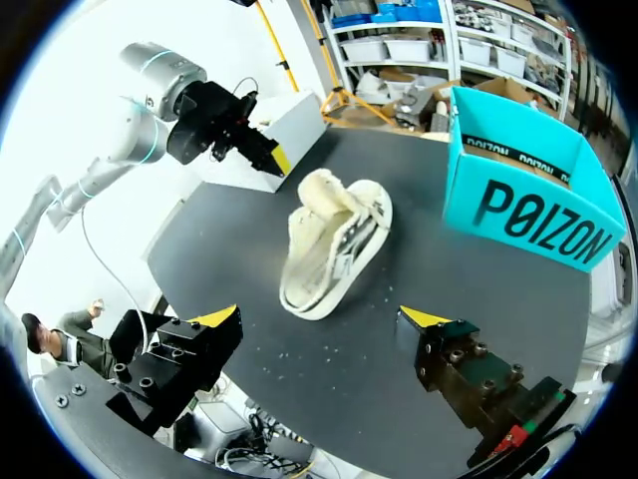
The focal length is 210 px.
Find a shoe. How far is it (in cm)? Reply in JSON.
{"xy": [322, 232], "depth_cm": 31.1}
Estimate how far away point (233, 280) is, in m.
0.395
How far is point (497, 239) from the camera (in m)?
0.267
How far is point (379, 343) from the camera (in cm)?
25.9
